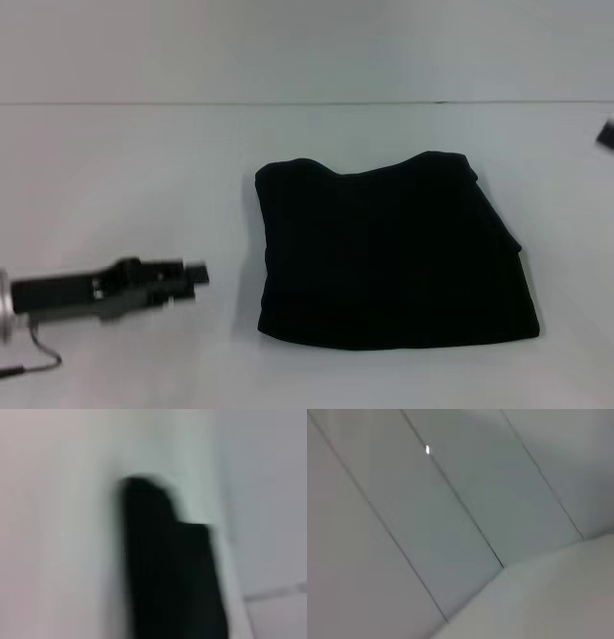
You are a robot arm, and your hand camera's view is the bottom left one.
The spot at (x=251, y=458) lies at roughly 40.7 in from the camera.
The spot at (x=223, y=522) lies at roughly 34.0 in from the camera.
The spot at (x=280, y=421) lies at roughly 39.9 in from the camera.
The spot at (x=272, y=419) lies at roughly 40.5 in from the camera.
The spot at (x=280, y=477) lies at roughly 37.8 in from the camera.
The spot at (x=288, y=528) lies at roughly 35.6 in from the camera.
